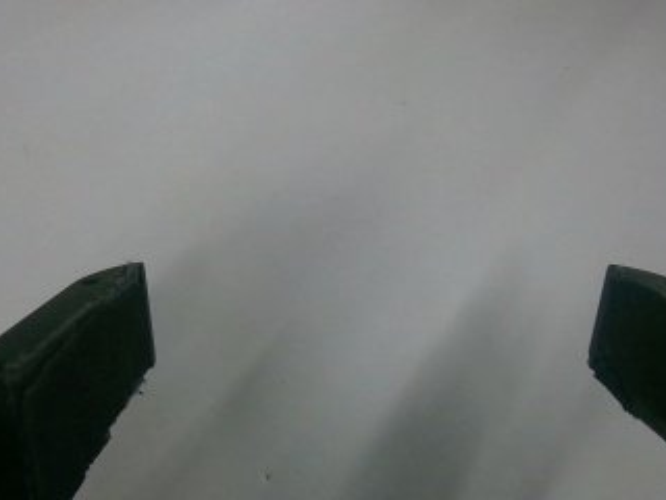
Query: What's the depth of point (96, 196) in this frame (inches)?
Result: 5.9 inches.
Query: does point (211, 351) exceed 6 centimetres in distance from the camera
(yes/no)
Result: Yes.
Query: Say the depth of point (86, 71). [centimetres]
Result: 17.6 centimetres.
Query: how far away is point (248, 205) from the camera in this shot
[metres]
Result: 0.150 metres.
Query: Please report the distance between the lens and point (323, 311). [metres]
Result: 0.133 metres.
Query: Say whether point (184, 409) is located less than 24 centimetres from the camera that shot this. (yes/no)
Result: Yes.
